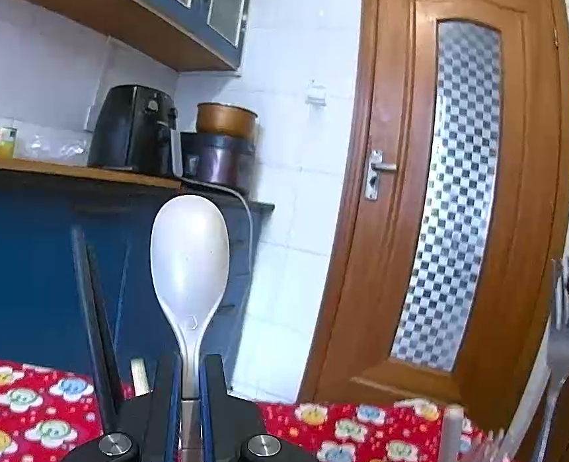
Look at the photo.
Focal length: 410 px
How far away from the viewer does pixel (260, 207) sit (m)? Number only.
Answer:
1.50
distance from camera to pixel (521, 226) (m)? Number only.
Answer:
1.29
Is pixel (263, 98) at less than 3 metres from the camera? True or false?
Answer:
True.
